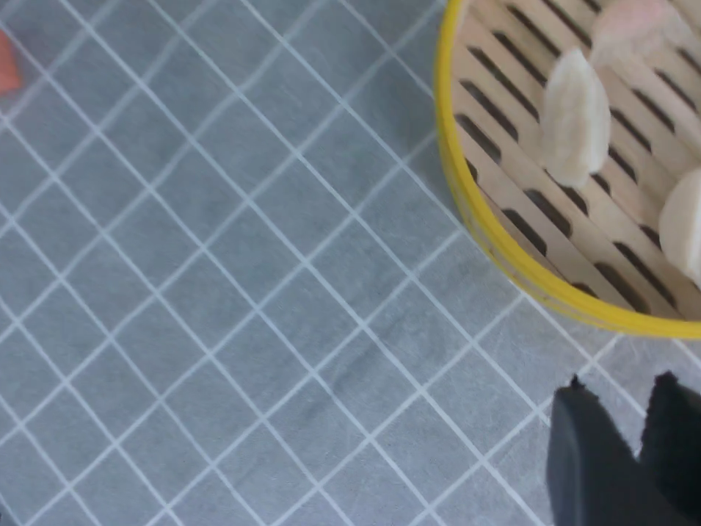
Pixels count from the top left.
Using depth, how far is the spot at (693,205) from the spot at (332,199), in meters? ~0.185 m
Using depth, how far is the spot at (351,260) from the spot at (296,337), in meters? ~0.055 m
Using depth, how far is the spot at (447,329) from the spot at (447,300), in meters? ~0.016 m
Compute the depth of the spot at (447,300) in camera coordinates. Use meters. ~0.367 m
Depth to the spot at (351,260), please. Use meters. ~0.379 m
Is distance camera to the spot at (332,199) smaller than 0.26 m? (Y/N) N
